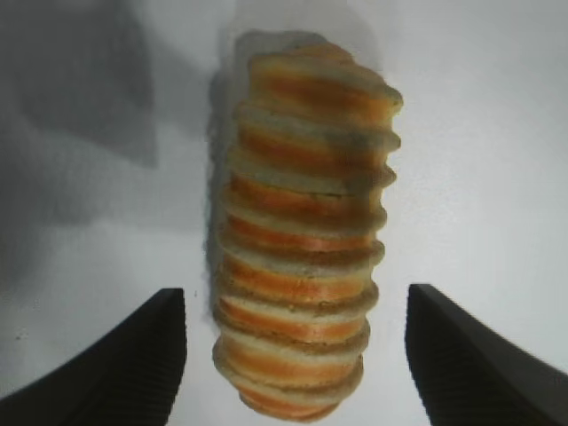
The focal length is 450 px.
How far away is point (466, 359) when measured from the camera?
8.7 cm

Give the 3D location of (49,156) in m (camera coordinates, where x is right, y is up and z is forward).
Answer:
(-0.093, 0.018, 0.180)

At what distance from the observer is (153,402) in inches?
3.85

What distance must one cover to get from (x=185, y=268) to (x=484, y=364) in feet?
0.449

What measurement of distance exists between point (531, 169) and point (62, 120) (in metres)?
0.184

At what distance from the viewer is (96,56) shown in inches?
6.68

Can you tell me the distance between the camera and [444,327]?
96 millimetres

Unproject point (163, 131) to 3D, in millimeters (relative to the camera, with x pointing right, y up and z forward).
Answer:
(-48, 28, 179)

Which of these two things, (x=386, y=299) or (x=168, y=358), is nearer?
(x=168, y=358)

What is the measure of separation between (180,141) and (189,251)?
46 millimetres

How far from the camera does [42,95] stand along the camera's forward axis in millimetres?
173

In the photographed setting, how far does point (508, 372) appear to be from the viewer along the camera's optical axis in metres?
0.077

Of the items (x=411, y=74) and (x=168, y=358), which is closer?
(x=168, y=358)

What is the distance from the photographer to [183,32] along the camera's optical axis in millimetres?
169

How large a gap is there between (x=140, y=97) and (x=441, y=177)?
0.121 metres

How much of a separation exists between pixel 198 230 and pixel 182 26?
79mm

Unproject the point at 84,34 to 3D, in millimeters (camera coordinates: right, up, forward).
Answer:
(-74, 62, 167)

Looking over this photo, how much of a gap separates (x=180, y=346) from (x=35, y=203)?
10.8cm

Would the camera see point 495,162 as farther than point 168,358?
Yes

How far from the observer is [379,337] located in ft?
0.664

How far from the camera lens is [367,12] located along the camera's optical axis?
0.166m
